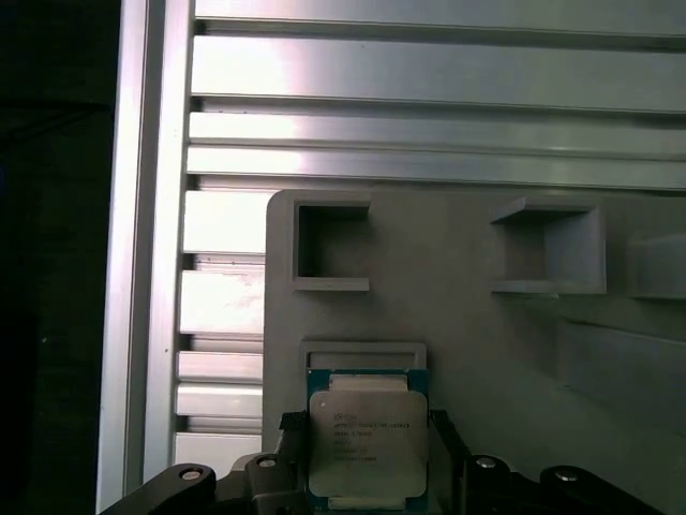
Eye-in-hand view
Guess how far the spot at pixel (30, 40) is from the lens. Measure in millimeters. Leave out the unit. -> 1058
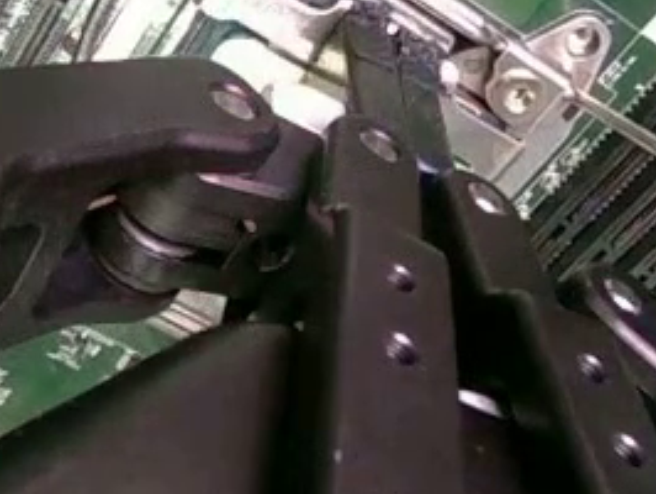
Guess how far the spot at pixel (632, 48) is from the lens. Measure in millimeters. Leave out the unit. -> 162
